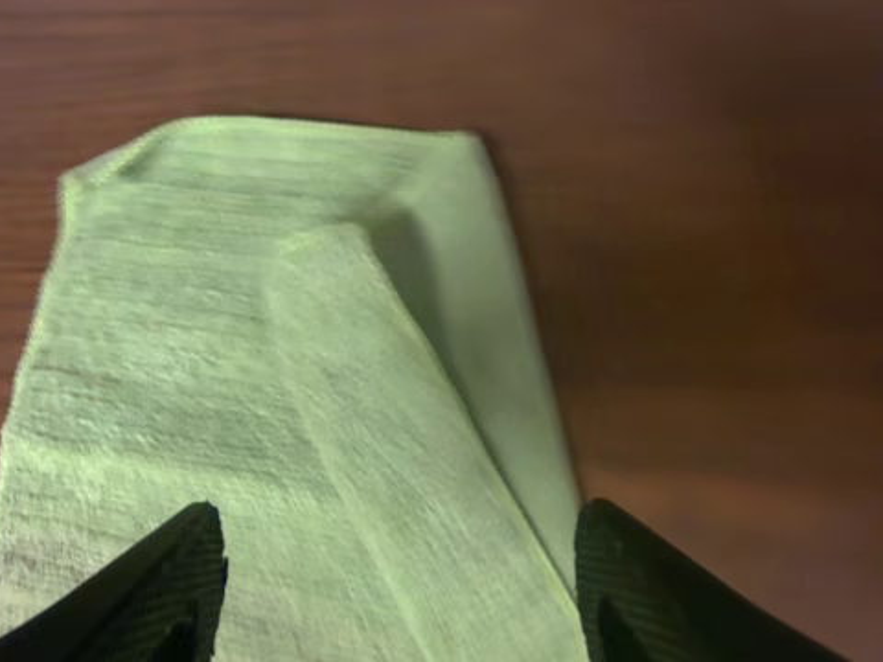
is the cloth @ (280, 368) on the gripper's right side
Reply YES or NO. NO
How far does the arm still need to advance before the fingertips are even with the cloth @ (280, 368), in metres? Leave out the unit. 0.106
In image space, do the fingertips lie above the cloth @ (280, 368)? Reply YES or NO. NO
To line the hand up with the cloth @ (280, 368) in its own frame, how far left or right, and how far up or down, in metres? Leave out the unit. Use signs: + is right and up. -0.038, -0.025
